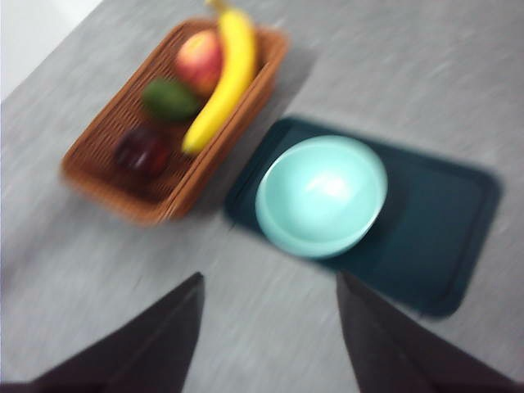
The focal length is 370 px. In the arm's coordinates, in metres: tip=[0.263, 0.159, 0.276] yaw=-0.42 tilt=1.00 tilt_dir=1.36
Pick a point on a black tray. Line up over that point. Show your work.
Black tray: at (417, 254)
Spot straight below the gripper: (355, 385)
Gap right in the picture ≈ 0.074 m
Gap up in the picture ≈ 0.111 m
Picture right, in the arm's axes = (cos(yaw), sin(yaw)) = (cos(-0.42), sin(-0.42)) = (0.913, -0.408)
Picture up, in the arm's axes = (-sin(yaw), cos(yaw)) = (0.408, 0.913)
Move = gap right × picture right + gap up × picture up = 0.074 × (0.913, -0.408) + 0.111 × (0.408, 0.913) = (0.113, 0.071) m
Goal = tip + move = (0.263, 0.159) + (0.113, 0.071) = (0.376, 0.230) m
Distance to move = √(0.113² + 0.071²) = 0.133 m
Lined up before moving (within 0.02 m)? 0.133 ≥ 0.02, so no
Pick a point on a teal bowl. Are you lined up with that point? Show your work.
Teal bowl: at (321, 196)
Spot straight below the gripper: (355, 385)
Gap right in the picture ≈ -0.011 m
Gap up in the picture ≈ 0.187 m
Picture right, in the arm's axes = (cos(yaw), sin(yaw)) = (cos(-0.42), sin(-0.42)) = (0.913, -0.408)
Picture up, in the arm's axes = (-sin(yaw), cos(yaw)) = (0.408, 0.913)
Move = gap right × picture right + gap up × picture up = -0.011 × (0.913, -0.408) + 0.187 × (0.408, 0.913) = (0.066, 0.175) m
Goal = tip + move = (0.263, 0.159) + (0.066, 0.175) = (0.329, 0.334) m
Distance to move = √(0.066² + 0.175²) = 0.187 m
Lined up (within 0.02 m)? 0.187 ≥ 0.02, so no
